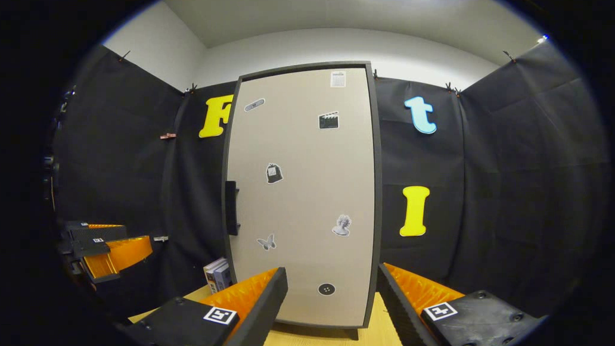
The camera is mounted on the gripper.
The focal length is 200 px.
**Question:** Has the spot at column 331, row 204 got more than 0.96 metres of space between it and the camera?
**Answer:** no

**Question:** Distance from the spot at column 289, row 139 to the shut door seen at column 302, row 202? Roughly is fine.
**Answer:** 0.15 metres

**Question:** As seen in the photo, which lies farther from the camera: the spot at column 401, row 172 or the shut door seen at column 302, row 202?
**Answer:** the spot at column 401, row 172

